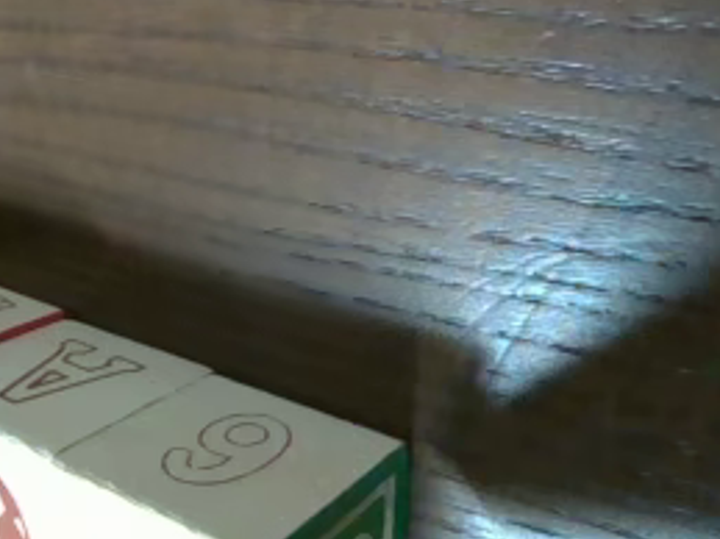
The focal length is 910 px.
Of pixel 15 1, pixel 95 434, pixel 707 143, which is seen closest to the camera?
pixel 707 143

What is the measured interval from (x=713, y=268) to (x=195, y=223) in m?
0.07

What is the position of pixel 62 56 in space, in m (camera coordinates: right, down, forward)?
(-0.041, -0.029, 0.124)

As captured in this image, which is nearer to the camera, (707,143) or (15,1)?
(707,143)

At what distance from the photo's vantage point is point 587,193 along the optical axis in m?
0.09

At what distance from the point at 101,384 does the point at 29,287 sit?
0.108 feet

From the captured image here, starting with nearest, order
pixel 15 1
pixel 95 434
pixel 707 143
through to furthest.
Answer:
pixel 707 143 → pixel 95 434 → pixel 15 1

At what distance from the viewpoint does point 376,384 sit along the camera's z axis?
0.11 metres

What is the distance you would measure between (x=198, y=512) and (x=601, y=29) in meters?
0.06

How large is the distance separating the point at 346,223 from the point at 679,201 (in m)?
0.04

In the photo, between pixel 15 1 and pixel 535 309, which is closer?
pixel 535 309

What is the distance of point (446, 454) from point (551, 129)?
4.0 cm

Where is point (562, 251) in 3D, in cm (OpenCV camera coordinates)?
(2.1, -0.2, 9.2)

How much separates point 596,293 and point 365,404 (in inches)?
1.32

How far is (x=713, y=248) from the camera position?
0.08 m

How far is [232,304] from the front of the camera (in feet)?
0.39

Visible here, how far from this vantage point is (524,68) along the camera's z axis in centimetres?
9.0

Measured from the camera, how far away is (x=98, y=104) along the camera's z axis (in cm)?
12.3

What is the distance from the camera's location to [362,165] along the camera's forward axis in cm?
10.3

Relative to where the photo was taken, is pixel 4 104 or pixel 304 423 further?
pixel 4 104

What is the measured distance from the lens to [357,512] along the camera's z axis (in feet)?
0.33

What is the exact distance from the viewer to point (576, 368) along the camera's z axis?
0.10m

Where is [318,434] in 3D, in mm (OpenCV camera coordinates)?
(-5, 20, 109)
